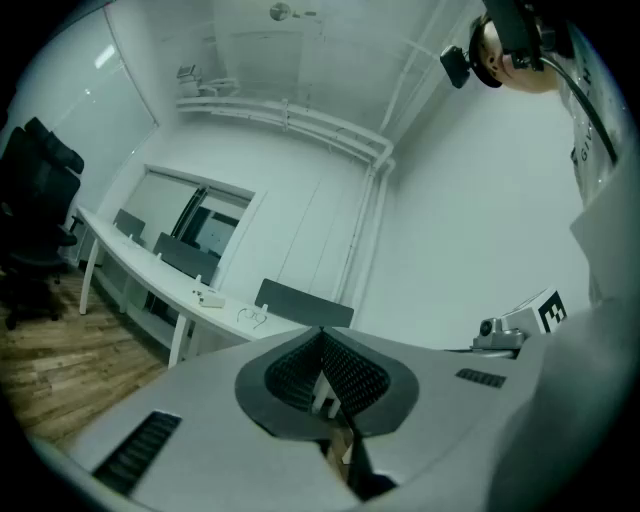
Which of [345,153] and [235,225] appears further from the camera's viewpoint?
[345,153]

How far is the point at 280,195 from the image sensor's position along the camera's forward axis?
155.6 cm

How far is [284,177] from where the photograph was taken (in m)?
1.620

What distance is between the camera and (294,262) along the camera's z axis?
1.421m

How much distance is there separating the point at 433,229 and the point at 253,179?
1866 millimetres

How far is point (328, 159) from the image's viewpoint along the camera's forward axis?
180.5 centimetres

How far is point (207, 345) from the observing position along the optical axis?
1.110 m

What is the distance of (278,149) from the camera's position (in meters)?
1.710

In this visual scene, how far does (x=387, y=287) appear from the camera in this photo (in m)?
1.341

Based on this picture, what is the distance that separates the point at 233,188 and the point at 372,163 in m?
1.772

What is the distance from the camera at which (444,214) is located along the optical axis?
37.80 inches

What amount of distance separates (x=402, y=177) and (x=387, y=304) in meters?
1.672

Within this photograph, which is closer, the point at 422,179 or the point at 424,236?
the point at 424,236

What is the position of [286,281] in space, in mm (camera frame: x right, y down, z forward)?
(-327, 254, 1366)

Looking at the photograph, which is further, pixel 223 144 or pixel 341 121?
pixel 223 144

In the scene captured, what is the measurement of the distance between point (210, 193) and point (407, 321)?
2.473 meters

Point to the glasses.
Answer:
(252, 317)

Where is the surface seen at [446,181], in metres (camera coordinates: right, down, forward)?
(1.065, -0.623, 1.003)
